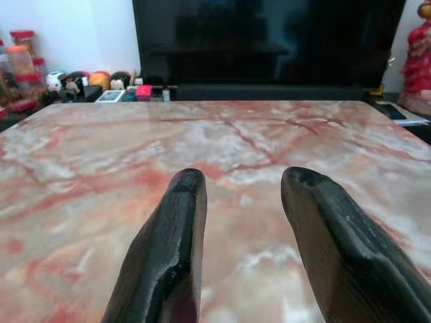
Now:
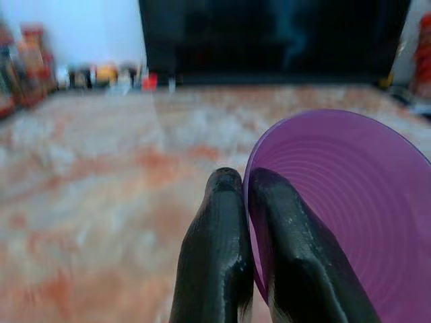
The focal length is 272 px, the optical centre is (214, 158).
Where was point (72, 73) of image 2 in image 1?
[63, 78]
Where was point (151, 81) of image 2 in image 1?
[145, 88]
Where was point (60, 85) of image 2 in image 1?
[51, 91]
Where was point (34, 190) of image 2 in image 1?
[30, 210]
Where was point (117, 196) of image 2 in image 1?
[118, 217]
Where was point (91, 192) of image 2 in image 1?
[90, 212]
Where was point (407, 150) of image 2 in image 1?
moved
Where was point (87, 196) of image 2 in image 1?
[86, 217]
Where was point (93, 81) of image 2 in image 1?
[85, 87]
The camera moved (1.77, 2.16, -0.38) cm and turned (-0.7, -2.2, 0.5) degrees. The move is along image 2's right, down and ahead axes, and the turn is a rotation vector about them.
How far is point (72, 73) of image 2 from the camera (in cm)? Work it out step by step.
Match in image 1: (63, 78)
Lens distortion: small
Corrected for the turn = (63, 78) rotated by (0.7, 2.2, -0.5) degrees = (75, 77)
Shift in y = 77 - 73 = 4 px, too small to triangulate
Estimated depth ≈ 126.7 cm
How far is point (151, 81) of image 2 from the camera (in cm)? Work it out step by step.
Match in image 1: (145, 88)
Lens distortion: small
Corrected for the turn = (145, 88) rotated by (0.7, 2.2, -0.5) degrees = (155, 86)
Shift in y = 86 - 81 = 5 px, too small to triangulate
Estimated depth ≈ 112.6 cm
